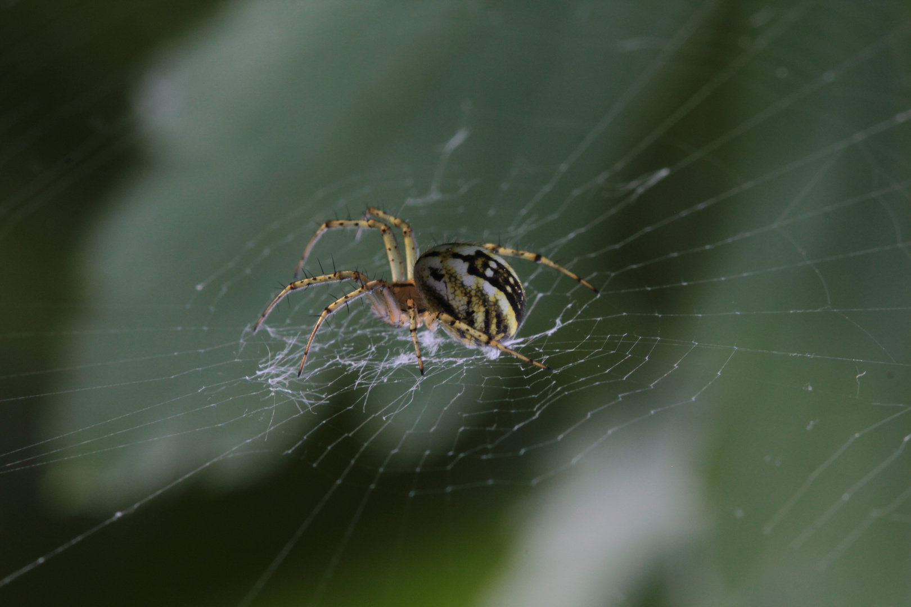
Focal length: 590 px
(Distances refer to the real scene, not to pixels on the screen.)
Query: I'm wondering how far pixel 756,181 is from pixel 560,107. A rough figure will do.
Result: 0.01 metres
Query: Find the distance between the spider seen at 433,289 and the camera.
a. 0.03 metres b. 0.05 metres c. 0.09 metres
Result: a
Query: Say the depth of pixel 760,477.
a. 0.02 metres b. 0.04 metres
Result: a
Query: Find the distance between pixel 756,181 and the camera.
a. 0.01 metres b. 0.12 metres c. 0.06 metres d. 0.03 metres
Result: d
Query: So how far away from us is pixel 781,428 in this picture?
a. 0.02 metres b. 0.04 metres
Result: a
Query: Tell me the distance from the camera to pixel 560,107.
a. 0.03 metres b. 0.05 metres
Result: a
